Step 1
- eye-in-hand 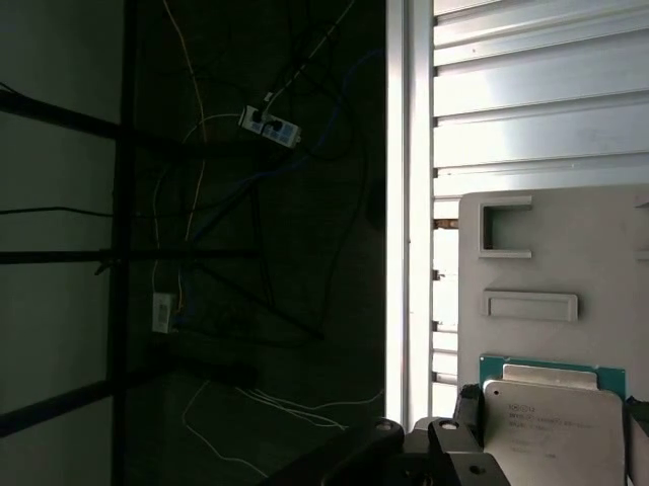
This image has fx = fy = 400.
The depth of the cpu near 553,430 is 145 millimetres.
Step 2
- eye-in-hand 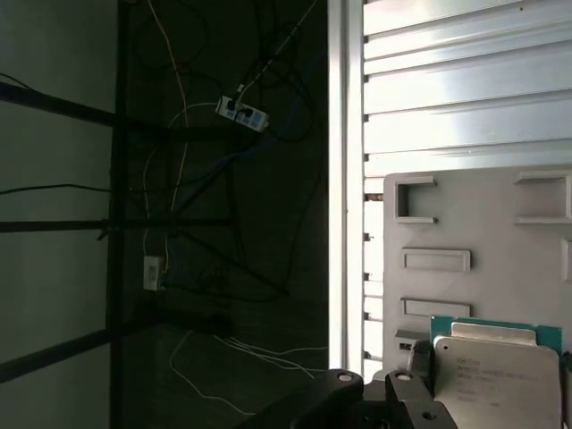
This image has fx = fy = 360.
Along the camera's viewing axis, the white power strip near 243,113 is 1237 millimetres out.
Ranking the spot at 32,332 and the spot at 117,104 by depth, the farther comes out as the spot at 117,104.
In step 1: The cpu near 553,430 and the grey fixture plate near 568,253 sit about 142 millimetres from each other.
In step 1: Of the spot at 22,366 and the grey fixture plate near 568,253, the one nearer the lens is the grey fixture plate near 568,253.
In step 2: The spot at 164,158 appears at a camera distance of 1378 millimetres.
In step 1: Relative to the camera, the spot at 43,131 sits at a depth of 1202 millimetres.
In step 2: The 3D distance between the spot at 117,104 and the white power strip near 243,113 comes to 604 millimetres.
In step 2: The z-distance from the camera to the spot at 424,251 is 298 millimetres.
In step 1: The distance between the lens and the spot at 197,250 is 1278 millimetres.
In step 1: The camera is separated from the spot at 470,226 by 274 millimetres.
